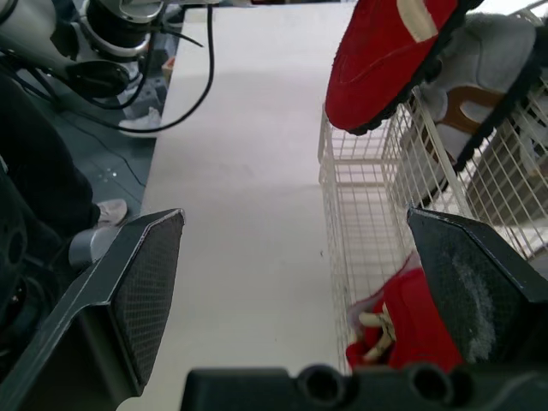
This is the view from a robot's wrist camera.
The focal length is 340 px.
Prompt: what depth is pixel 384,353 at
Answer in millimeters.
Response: about 167 millimetres

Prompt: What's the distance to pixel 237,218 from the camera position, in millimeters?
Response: about 352 millimetres

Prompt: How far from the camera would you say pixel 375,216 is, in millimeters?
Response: about 349 millimetres

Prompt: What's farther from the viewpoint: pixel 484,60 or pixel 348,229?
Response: pixel 348,229

